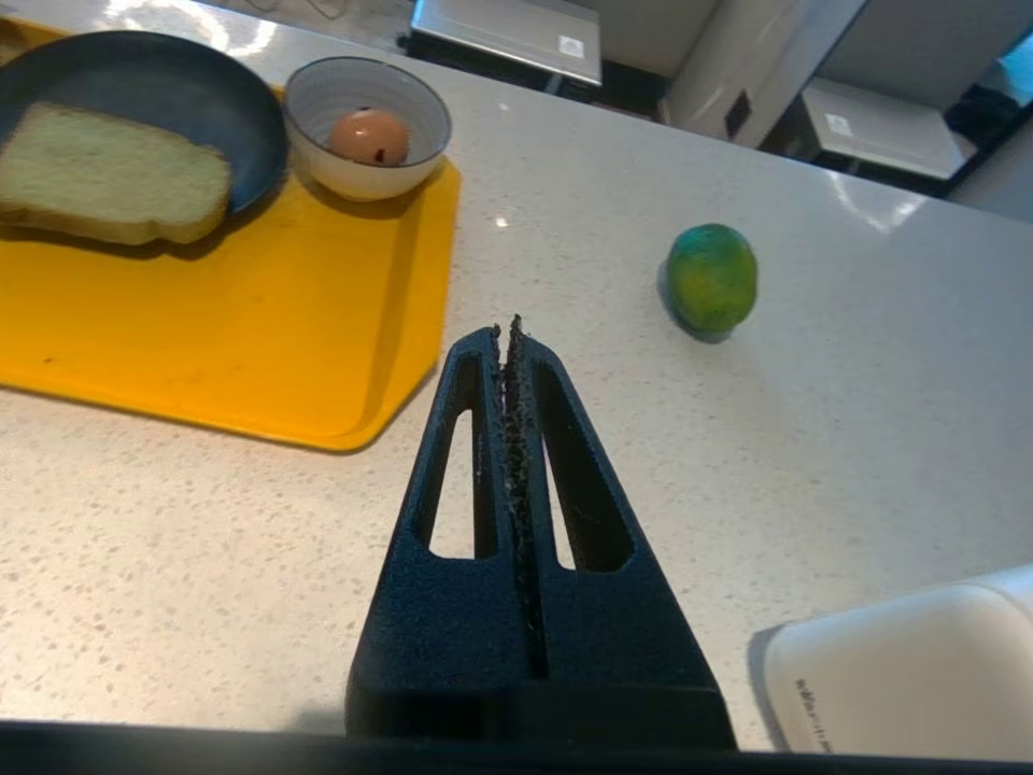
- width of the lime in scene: 7.1 centimeters
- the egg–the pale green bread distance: 17.4 centimeters
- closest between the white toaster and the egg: the white toaster
